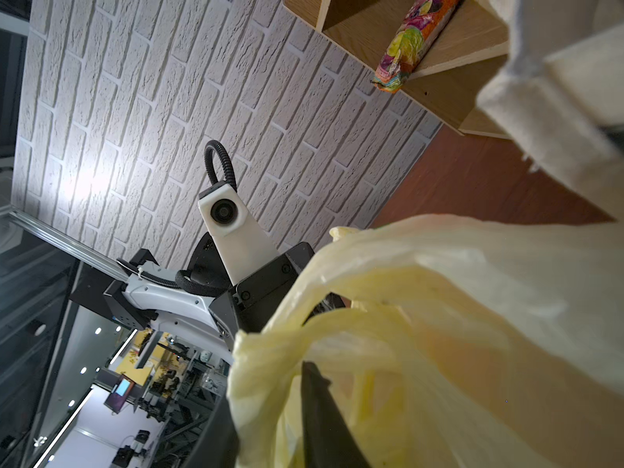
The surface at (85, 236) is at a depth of 73 cm.
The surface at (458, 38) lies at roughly 30 cm from the camera.
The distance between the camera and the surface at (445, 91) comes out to 49 cm.
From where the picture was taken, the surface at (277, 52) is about 60 cm away.
